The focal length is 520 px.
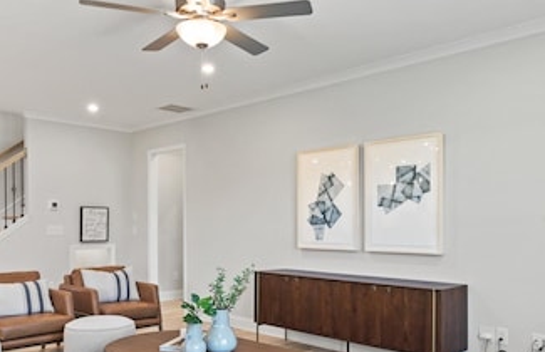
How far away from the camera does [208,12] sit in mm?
3062

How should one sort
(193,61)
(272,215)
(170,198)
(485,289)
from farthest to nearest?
(170,198) → (272,215) → (193,61) → (485,289)

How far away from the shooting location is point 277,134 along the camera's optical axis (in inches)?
233

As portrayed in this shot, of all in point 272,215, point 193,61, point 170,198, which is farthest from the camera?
point 170,198

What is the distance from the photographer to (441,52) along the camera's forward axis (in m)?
4.46

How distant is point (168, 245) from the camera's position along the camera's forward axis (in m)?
8.60

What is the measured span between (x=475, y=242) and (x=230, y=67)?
9.03ft

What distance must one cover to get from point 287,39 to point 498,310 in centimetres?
274

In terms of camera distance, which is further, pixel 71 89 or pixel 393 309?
pixel 71 89

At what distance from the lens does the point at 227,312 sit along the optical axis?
3.37m

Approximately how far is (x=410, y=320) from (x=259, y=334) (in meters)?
2.18

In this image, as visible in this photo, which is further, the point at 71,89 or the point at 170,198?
the point at 170,198

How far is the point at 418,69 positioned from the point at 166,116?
149 inches

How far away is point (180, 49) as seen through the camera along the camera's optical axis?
4639mm

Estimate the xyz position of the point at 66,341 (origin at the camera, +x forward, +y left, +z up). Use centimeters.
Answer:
(410, 164, -132)

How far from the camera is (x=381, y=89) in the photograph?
16.2 feet

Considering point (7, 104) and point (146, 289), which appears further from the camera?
point (7, 104)

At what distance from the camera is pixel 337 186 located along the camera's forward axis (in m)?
5.18

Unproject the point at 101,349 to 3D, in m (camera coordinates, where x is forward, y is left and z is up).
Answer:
(4.04, 1.34, -1.37)

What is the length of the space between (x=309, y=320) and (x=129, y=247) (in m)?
4.17

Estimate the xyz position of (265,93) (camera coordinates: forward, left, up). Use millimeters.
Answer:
(5964, 68, 915)

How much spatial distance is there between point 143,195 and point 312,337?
385cm

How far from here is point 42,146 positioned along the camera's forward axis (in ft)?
24.0
